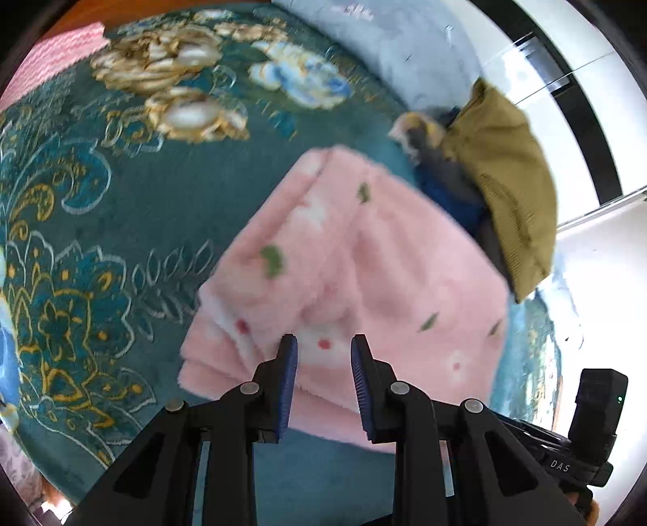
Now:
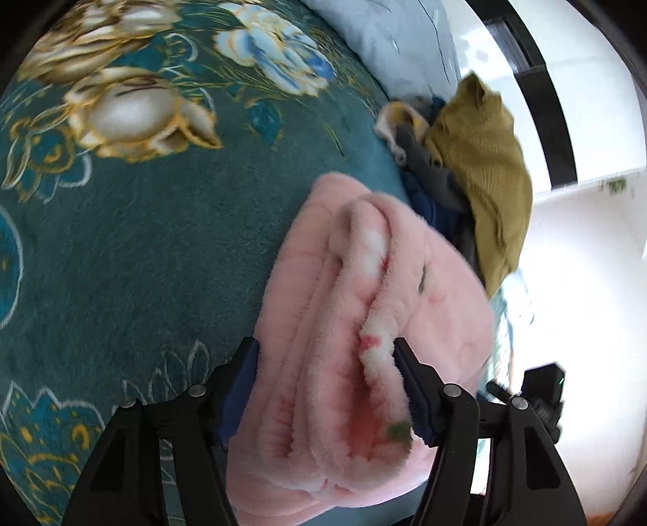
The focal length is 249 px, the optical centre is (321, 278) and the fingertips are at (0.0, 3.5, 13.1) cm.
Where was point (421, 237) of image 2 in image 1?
[362, 169]
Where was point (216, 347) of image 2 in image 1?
[218, 246]
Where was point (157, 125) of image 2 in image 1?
[207, 123]
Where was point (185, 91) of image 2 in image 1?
[227, 104]
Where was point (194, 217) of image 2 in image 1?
[224, 174]
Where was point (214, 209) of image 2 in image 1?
[237, 172]
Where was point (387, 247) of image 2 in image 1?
[321, 170]
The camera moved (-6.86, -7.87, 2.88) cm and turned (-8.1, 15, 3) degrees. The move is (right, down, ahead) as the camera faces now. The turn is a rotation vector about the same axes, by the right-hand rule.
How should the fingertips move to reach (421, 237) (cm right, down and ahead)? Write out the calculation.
Same point in image 1: (362, 169)
Lens distortion: small
Without the rotation = (362, 169) rotated by (8.1, -15, -3) degrees = (290, 124)
Parallax in x = 290 - 421 = -131 px
Pixels from centre = 290 - 321 = -31 px
Depth = (focal length × move right - pixels from centre × move ahead) / parallax = (249 × (-6.86) - (-31) × 2.88) / (-131) = (-1708.14 - (-89.28)) / (-131) = -1618.86 / (-131) = 12.4 cm
Right of the camera ≈ 5.3 cm
Down from the camera ≈ -2.2 cm
From the fingertips = (right, down, depth) - fingertips = (5.3, -2.2, 12.4) - (0.0, 3.5, 13.1) = (5.3, -5.7, -0.7) cm
Between the fingers? no
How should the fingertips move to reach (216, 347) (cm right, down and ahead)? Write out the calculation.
Same point in image 1: (218, 246)
Lens distortion: small
Without the rotation = (218, 246) rotated by (8.1, -15, -3) degrees = (122, 209)
Parallax in y = 209 - 347 = -138 px
Pixels from centre = 209 - 278 = -69 px
Depth = (focal length × move down - pixels from centre × move ahead) / parallax = (249 × (-7.87) - (-69) × 2.88) / (-138) = (-1959.63 - (-198.72)) / (-138) = -1760.91 / (-138) = 12.8 cm
Right of the camera ≈ -6.0 cm
Down from the camera ≈ 3.9 cm
From the fingertips = (right, down, depth) - fingertips = (-6.0, 3.9, 12.8) - (0.0, 3.5, 13.1) = (-6.0, 0.4, -0.3) cm
Between the fingers? no
